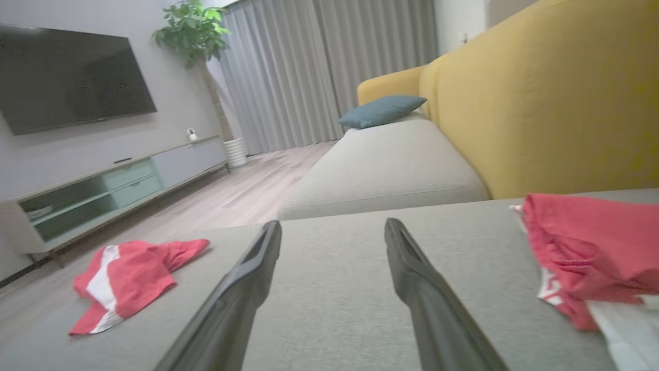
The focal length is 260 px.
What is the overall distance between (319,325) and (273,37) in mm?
4142

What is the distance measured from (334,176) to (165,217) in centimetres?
193.5

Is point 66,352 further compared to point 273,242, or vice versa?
point 66,352

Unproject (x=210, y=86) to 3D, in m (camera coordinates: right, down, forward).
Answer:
(-1.568, -1.296, 3.466)

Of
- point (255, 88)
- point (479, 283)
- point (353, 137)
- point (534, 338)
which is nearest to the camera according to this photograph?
point (534, 338)

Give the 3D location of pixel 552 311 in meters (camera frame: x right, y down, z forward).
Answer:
(0.182, 0.102, 0.195)

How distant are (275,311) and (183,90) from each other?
3.598 m

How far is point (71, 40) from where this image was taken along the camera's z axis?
6.624 feet

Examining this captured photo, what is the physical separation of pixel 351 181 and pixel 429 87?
4.114 ft

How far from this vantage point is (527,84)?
0.455 metres

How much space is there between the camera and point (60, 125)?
6.085 feet

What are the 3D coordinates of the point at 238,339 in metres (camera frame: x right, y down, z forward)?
(-0.024, 0.041, 0.065)

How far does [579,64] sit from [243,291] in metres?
0.591

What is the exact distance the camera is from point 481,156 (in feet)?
2.159

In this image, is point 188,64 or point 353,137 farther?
point 188,64

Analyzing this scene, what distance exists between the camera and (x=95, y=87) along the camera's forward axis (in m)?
2.147

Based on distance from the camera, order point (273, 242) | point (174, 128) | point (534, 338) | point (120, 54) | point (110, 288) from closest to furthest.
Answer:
point (273, 242), point (534, 338), point (110, 288), point (120, 54), point (174, 128)

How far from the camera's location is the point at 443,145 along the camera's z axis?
89.0cm

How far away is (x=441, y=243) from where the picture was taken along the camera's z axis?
12.34 inches

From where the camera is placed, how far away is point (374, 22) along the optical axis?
3.394m

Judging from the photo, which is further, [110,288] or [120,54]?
[120,54]

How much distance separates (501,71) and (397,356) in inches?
21.78

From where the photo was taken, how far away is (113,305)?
330mm
